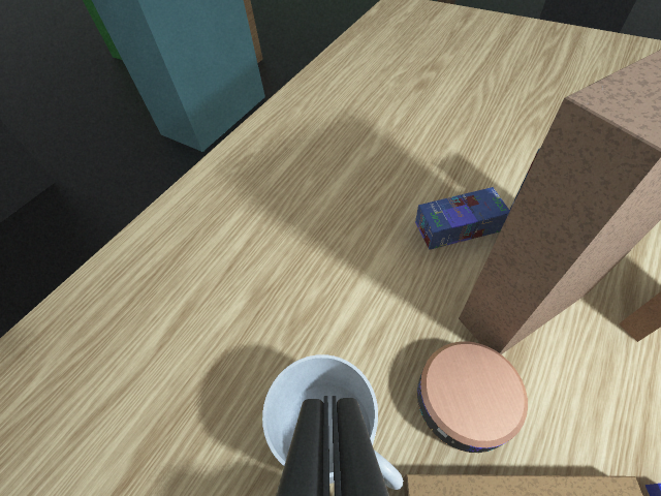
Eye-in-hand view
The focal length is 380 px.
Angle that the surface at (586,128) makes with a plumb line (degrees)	0
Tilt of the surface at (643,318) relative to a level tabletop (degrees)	90
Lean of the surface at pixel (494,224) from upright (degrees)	0
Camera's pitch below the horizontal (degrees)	54
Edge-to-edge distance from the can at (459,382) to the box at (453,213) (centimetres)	12
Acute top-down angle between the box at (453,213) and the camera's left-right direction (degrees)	14
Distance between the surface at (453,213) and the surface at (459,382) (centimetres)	19
